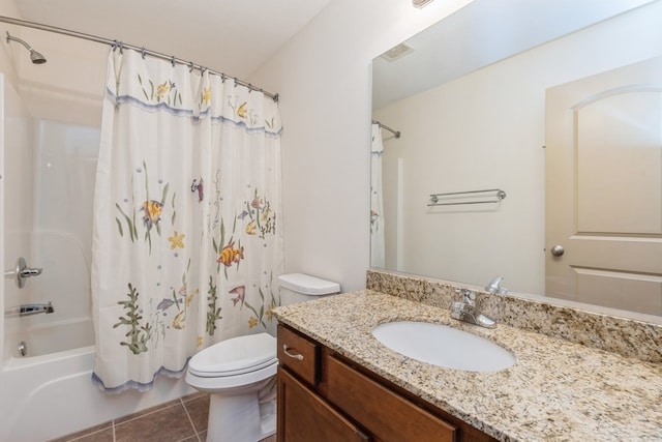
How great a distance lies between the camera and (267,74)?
2.33 m

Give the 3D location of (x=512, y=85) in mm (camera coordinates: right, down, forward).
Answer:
(653, -488, 1028)

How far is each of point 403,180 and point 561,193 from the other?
604mm

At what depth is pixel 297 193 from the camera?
2.01 meters

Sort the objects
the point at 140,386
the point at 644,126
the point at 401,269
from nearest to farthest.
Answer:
1. the point at 644,126
2. the point at 401,269
3. the point at 140,386

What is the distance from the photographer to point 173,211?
5.53 ft

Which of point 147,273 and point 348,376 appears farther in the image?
point 147,273

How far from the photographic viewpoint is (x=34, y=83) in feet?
6.65

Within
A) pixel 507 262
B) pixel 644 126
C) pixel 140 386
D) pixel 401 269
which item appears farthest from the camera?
pixel 140 386

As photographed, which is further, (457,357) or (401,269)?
(401,269)

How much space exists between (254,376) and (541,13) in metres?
1.83

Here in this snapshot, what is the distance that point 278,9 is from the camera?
175 centimetres

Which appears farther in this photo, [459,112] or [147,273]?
[147,273]

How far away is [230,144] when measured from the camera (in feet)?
6.14

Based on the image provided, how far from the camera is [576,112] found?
0.87 meters

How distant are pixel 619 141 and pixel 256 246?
1.86 meters

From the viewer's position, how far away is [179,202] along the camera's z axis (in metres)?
1.71

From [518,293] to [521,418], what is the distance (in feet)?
1.87

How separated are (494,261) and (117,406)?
213 centimetres

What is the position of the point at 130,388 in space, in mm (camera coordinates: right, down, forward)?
(-1127, 944, 1609)

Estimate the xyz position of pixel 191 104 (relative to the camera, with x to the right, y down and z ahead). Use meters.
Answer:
(-0.85, -0.71, 1.75)

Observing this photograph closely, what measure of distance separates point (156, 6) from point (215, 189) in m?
1.14

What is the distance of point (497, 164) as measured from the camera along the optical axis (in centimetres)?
107
